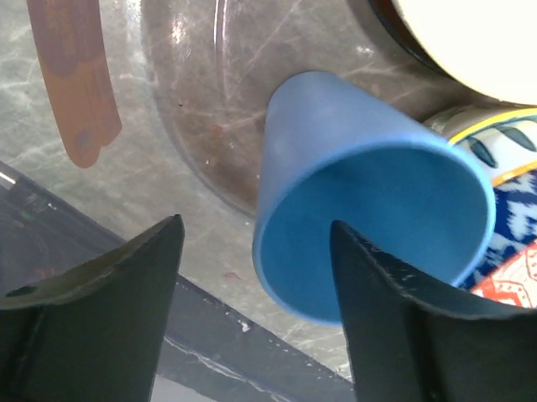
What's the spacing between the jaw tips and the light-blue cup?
1.9 inches
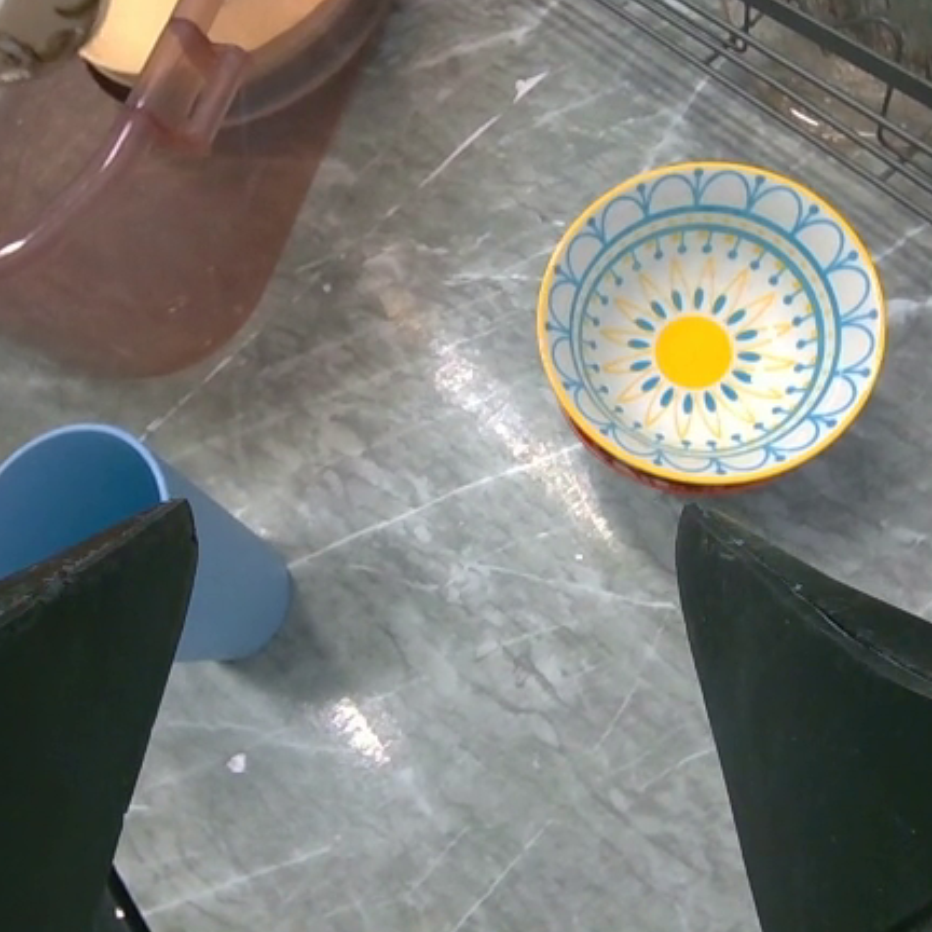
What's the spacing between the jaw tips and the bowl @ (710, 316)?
9.4 inches
